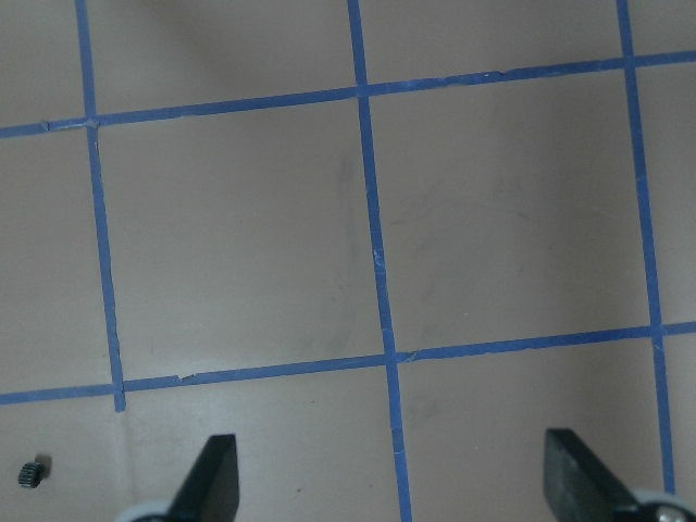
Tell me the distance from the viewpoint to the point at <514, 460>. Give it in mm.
452 mm
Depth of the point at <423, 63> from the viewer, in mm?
447 mm
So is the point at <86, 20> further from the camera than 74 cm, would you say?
no
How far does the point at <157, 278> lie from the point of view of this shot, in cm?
45.2 cm
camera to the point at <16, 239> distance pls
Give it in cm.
45.3 cm
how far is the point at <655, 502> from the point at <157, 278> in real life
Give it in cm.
42.1 cm
